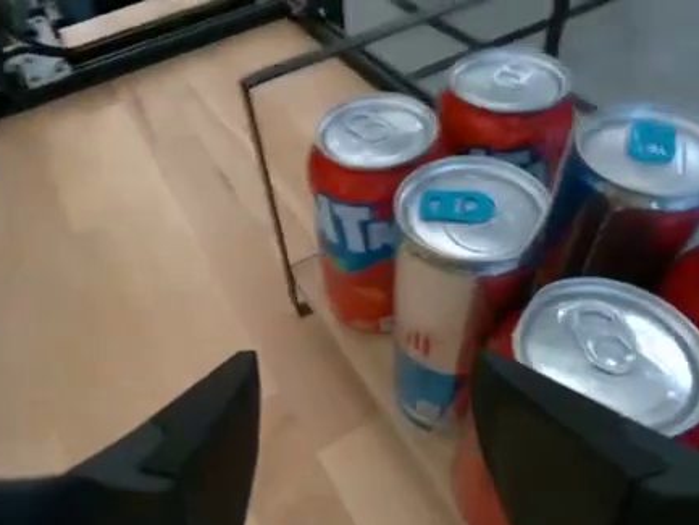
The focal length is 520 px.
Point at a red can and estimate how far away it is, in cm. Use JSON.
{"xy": [380, 130], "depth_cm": 22.6}
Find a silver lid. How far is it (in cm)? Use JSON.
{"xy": [606, 338], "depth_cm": 15.2}
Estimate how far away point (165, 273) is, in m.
0.414
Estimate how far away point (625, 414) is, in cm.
13.9
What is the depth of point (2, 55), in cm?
57.0
